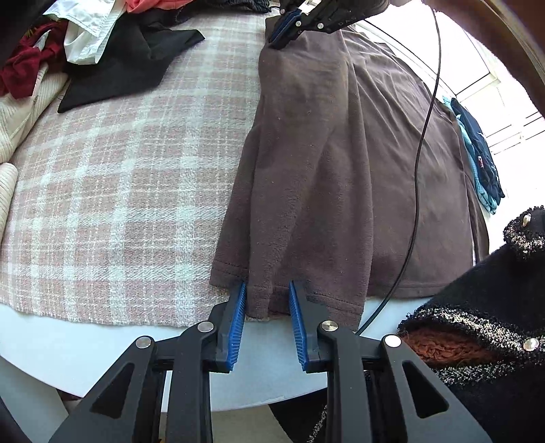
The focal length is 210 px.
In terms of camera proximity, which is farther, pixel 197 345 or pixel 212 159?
pixel 212 159

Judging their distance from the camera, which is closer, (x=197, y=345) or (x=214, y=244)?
(x=197, y=345)

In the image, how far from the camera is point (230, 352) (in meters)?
0.07

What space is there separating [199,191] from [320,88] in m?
0.13

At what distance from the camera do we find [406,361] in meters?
0.05

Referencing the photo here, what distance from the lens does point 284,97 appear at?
0.458 feet

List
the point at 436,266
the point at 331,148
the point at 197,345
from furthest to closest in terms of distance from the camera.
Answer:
the point at 436,266, the point at 331,148, the point at 197,345

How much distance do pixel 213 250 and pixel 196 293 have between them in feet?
0.09

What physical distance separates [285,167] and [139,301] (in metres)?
0.12

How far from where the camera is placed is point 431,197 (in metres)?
0.20

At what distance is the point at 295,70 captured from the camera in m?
0.15

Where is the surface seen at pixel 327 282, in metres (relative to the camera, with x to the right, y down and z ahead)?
(0.038, 0.033, 0.129)

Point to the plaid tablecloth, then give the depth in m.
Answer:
(119,177), 0.109 m

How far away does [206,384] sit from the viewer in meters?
0.05

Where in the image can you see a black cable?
(422, 136)

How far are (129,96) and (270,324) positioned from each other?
0.693ft

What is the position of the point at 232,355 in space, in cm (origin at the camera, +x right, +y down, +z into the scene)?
(-1.4, 4.8, 6.9)

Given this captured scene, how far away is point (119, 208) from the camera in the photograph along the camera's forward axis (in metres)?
0.11

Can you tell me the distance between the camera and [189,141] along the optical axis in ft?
0.42

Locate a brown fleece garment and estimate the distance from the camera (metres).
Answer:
(340, 163), 0.142 metres
